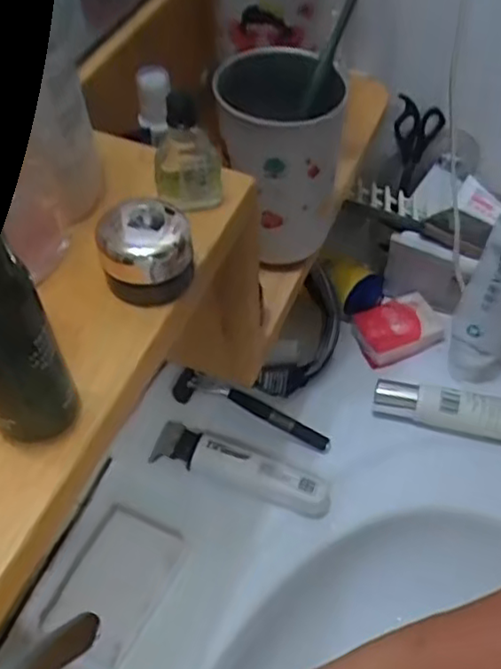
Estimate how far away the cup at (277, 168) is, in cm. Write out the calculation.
Edge pixels: (268, 47), (306, 259)
Real size ≈ 13.5 cm
Size in the image = √((306 - 268)² + (259 - 47)²) = 215 px
Focal length ≈ 680 px
Distance = focal length × real size / size in the image = 680 × 13.5 / 215 = 42.7 cm
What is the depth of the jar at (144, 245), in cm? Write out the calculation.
Edge pixels: (146, 197), (146, 307)
Real size ≈ 4.2 cm
Size in the image = 307 - 197 = 110 px
Distance = focal length × real size / size in the image = 680 × 4.2 / 110 = 26.0 cm
